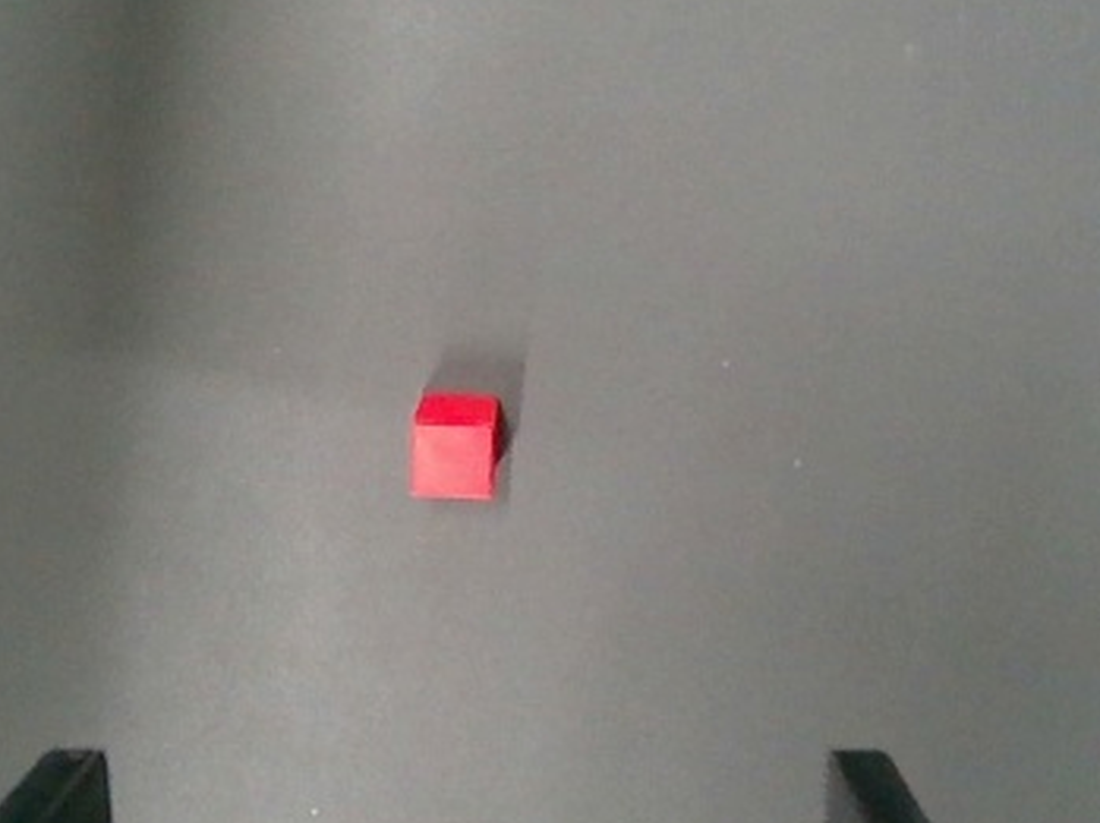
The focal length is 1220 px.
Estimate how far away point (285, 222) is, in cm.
60.0
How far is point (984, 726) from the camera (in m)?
0.624
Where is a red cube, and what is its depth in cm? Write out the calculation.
Pixel: (458, 427)
Opposite edges: (451, 499), (459, 395)
Apparent span = √((459 - 451)² + (499 - 395)²) = 104 px
True span ≈ 5.0 cm
Depth = focal length × true span / apparent span = 1220 × 5.0 / 104 = 58.7 cm
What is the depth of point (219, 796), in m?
0.658
